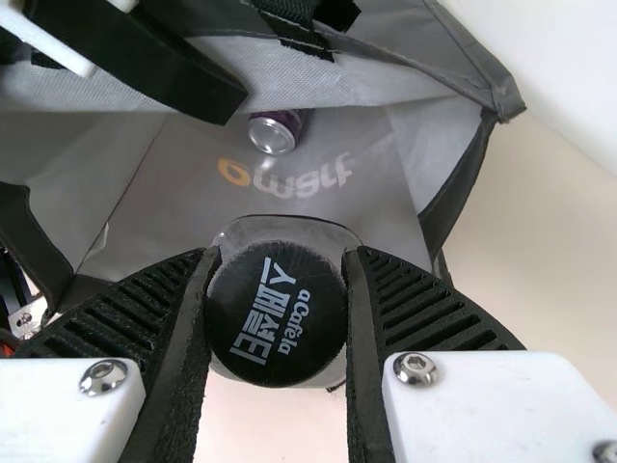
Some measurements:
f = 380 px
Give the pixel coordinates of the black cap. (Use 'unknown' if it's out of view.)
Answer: x=275, y=313
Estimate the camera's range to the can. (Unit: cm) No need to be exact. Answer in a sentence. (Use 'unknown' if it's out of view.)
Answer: The can sits about 40 cm away.
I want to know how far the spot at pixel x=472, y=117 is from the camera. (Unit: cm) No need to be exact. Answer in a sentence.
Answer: It's 16 cm away.
